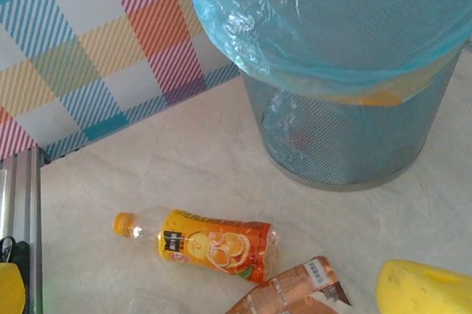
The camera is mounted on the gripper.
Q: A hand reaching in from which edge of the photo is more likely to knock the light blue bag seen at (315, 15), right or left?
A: Right
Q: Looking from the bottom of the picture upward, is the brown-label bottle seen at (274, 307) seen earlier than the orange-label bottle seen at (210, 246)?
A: Yes
